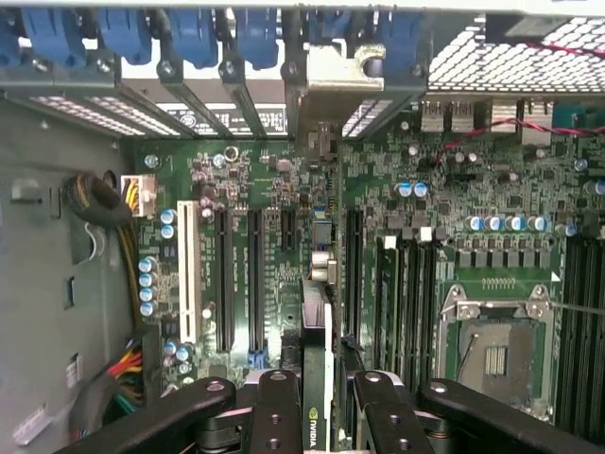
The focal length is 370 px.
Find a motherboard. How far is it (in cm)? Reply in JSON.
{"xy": [438, 243], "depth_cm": 22.2}
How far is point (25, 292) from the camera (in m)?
0.147
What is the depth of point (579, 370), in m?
0.243
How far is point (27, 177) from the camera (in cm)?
14.7
